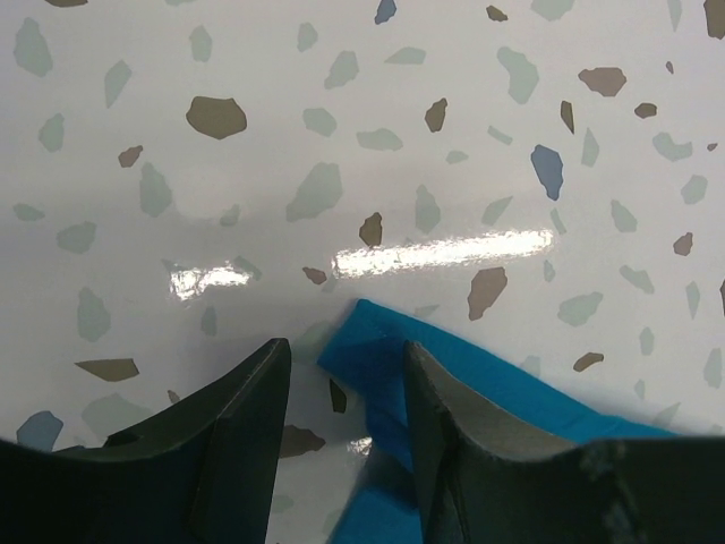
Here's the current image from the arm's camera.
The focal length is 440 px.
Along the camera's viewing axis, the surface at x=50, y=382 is 140 mm out.
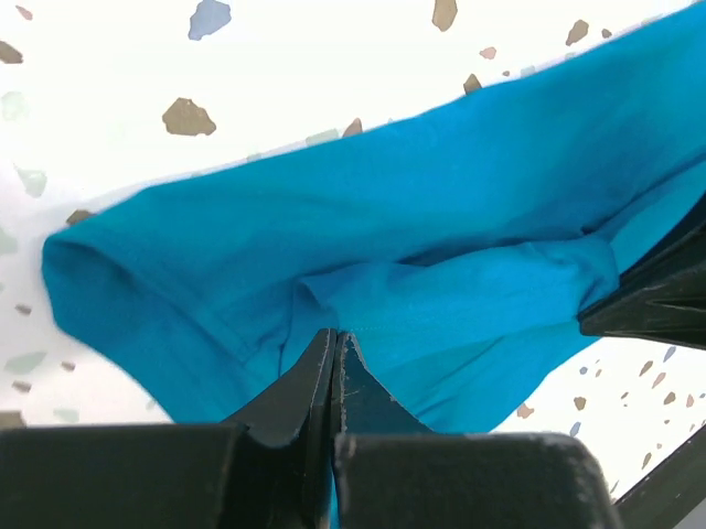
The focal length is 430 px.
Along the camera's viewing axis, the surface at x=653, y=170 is 286 mm out.
